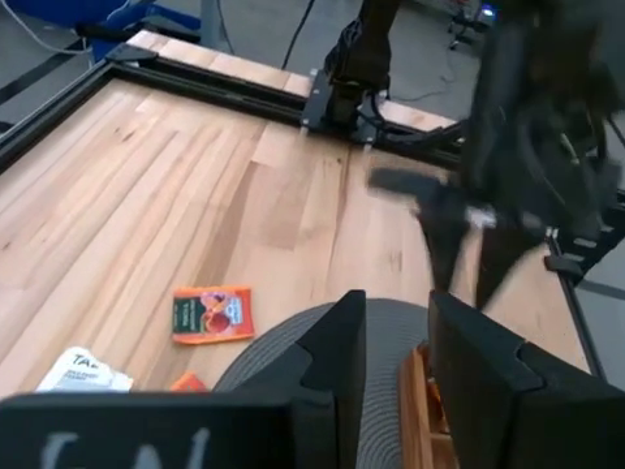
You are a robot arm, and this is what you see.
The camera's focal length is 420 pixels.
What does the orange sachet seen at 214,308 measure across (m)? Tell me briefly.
The orange sachet seen at 214,308 has a width of 0.075 metres.

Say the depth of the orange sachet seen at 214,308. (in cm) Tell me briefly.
From the lens, the orange sachet seen at 214,308 is about 42.4 centimetres away.

